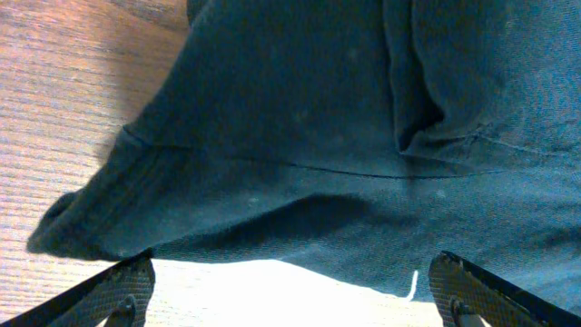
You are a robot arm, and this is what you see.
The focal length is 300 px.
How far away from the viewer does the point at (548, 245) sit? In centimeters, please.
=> 14.3 cm.
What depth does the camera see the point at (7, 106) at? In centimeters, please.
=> 9.7 cm.
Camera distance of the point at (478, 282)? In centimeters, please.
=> 7.4 cm.
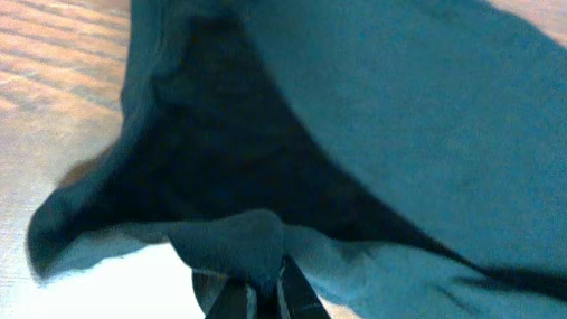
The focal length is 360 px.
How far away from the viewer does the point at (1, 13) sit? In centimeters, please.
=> 21.0 cm.
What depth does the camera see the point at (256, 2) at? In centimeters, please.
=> 25.7 cm.
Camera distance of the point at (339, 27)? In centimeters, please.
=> 27.8 cm.
